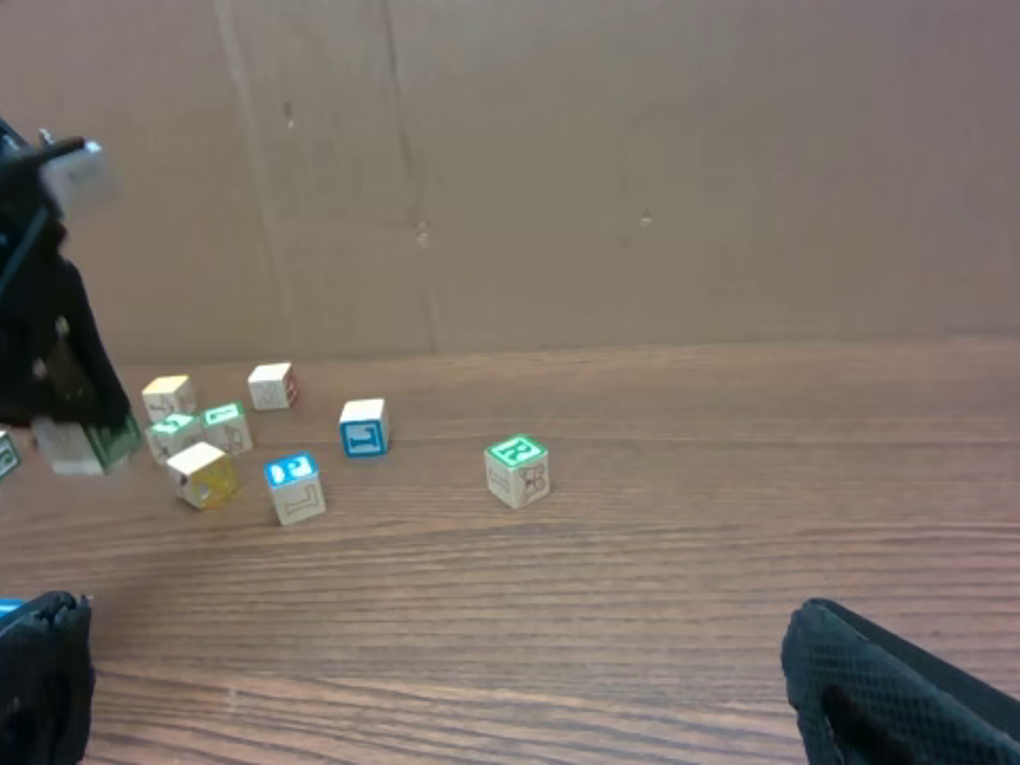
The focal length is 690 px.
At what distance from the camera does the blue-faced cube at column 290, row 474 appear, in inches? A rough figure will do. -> 17 inches
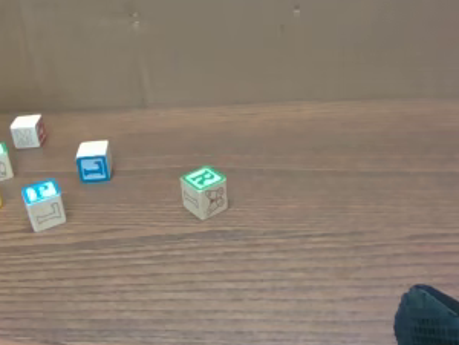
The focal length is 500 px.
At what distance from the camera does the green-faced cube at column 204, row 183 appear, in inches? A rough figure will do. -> 16 inches
